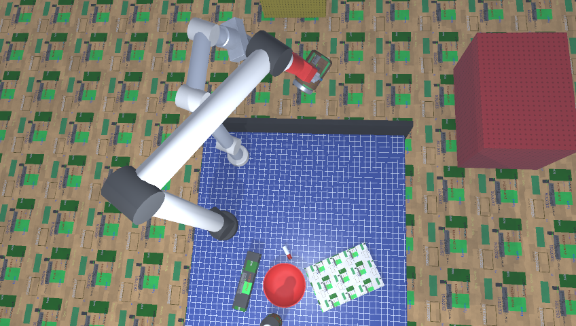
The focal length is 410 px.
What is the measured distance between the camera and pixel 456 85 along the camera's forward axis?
2.34 meters

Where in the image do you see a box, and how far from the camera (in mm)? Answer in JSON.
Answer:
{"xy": [246, 281], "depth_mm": 1409}

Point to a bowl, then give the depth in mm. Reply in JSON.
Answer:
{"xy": [284, 285], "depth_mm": 1431}

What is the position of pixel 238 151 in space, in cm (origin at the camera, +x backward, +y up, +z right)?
(-144.8, 3.9, -17.5)

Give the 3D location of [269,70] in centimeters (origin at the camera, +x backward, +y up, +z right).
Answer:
(-100.6, 22.4, -4.5)

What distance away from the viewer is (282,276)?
1.44 m

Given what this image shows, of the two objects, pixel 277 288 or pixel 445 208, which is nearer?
pixel 277 288

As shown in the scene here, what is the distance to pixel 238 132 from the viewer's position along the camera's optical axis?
62.34 inches

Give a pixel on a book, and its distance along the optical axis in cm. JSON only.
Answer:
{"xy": [344, 277], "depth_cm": 141.1}

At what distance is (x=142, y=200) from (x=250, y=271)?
2.417 ft

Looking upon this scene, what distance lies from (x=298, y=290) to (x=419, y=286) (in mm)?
1005

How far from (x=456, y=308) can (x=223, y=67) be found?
1.89 meters

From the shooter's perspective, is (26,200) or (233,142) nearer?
(233,142)

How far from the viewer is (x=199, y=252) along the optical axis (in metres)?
1.49

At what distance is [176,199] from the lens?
0.96 meters

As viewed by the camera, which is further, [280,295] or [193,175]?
[193,175]

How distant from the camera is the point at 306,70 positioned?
1.14m

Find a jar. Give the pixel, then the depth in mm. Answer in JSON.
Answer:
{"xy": [319, 65], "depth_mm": 1205}

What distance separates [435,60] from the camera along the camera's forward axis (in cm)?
244.3

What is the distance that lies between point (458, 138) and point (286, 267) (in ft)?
4.48

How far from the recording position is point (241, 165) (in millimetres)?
1537
